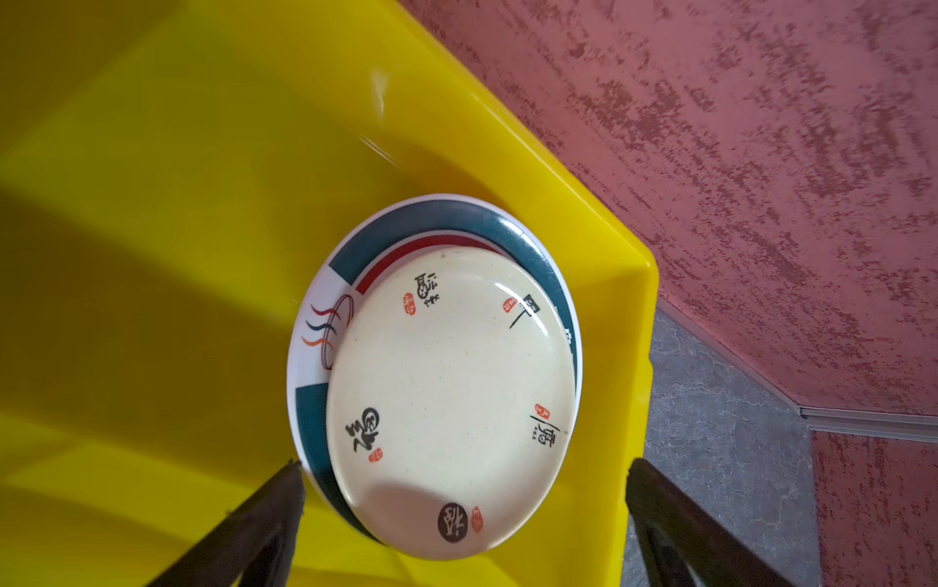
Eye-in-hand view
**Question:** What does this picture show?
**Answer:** A cream plate with dark and red character markings rests on top of other patterned dishware in the corner of a yellow plastic bin, with gripper fingers at the bottom edge.

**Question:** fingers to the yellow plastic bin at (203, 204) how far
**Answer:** 204 millimeters

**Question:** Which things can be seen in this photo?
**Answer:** There are stacked dishes, a yellow bin, two dark gripper fingers, a mottled reddish-pink surface and a patch of grey surface.

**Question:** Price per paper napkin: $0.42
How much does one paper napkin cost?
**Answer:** $0.42 per napkin

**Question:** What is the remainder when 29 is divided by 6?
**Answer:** The remainder is 5, because 6 times 4 is 24 and 29 minus 24 is 5.

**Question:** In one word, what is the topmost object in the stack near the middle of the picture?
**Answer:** Plate

